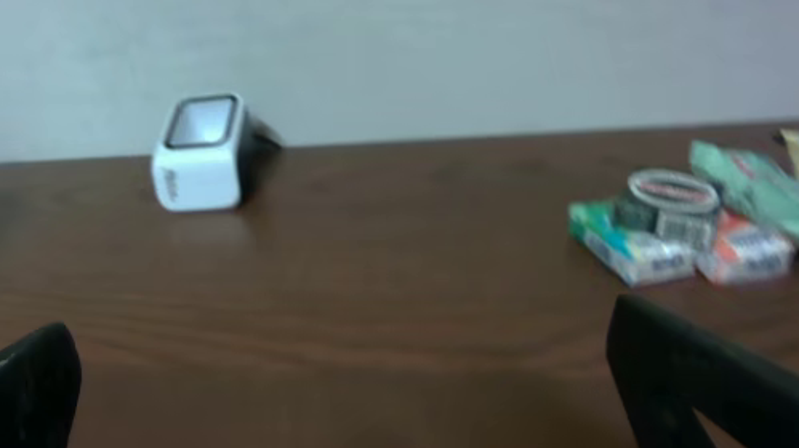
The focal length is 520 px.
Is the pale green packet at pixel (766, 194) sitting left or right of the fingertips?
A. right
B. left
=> A. right
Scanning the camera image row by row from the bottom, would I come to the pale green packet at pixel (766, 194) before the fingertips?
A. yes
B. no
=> B. no
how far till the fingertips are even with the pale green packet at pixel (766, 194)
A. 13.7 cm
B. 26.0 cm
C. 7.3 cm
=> B. 26.0 cm
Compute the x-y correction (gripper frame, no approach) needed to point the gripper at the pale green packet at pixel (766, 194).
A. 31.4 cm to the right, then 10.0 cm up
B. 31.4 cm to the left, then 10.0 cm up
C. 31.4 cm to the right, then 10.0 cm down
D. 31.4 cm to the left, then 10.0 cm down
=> C. 31.4 cm to the right, then 10.0 cm down
